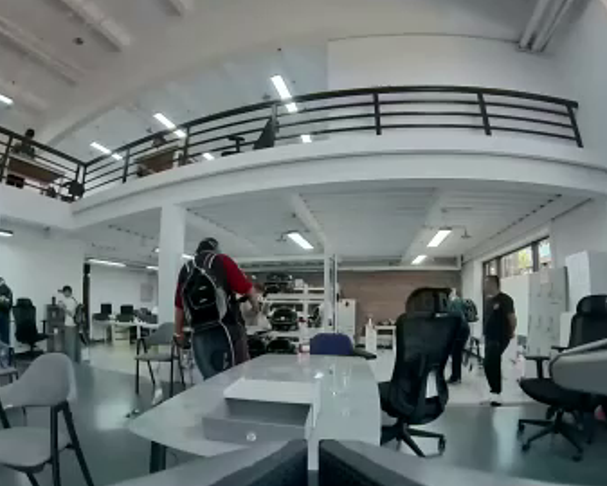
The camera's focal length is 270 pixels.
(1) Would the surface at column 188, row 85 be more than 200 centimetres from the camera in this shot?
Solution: Yep.
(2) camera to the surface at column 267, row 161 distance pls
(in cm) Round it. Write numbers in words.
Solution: Three hundred eleven centimetres.
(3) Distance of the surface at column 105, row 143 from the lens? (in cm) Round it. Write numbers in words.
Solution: Six hundred twenty centimetres.
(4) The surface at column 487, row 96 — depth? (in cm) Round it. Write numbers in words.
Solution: Two hundred ninety centimetres.
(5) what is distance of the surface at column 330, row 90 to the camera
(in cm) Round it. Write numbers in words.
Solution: Three hundred forty-one centimetres.
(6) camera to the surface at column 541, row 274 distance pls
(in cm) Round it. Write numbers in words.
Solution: Three hundred eight centimetres.
